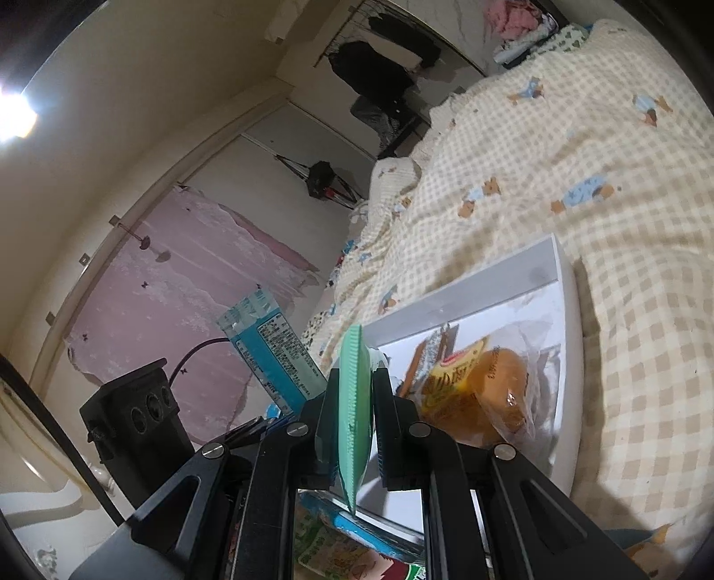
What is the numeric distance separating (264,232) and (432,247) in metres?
1.694

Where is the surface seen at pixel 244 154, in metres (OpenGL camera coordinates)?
(-0.945, 1.240, -1.875)

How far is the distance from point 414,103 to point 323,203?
51.09 inches

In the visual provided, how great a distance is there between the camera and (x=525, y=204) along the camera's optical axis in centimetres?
24.2

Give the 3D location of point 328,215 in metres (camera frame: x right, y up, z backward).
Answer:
(-0.255, 0.734, -2.162)

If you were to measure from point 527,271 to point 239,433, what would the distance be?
258 mm

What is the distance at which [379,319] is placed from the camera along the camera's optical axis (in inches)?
12.45

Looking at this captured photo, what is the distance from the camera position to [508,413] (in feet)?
0.350

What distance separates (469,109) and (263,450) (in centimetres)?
55.4

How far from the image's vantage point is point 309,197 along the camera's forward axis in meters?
2.112

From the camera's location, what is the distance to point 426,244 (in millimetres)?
392

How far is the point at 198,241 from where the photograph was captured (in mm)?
1526

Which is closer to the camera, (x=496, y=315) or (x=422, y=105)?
(x=496, y=315)

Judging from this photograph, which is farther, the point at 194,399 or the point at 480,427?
the point at 194,399

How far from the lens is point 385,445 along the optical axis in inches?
2.94

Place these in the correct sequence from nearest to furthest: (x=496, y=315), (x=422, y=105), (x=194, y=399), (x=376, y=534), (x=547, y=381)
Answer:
(x=376, y=534) → (x=547, y=381) → (x=496, y=315) → (x=194, y=399) → (x=422, y=105)

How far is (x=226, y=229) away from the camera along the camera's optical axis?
1.652 metres

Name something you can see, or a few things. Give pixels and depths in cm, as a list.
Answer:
- box [569,357]: 9.2 cm
- green tube [354,401]: 8.8 cm
- blue packet [272,352]: 16.5 cm
